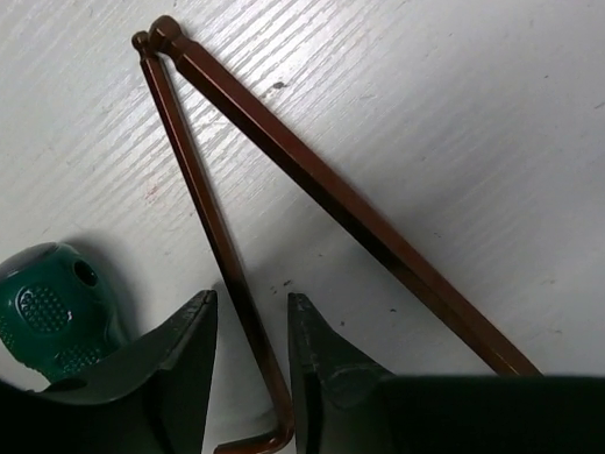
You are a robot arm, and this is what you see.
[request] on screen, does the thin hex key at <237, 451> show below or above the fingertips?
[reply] below
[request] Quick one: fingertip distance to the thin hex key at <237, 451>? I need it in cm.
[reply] 5.9
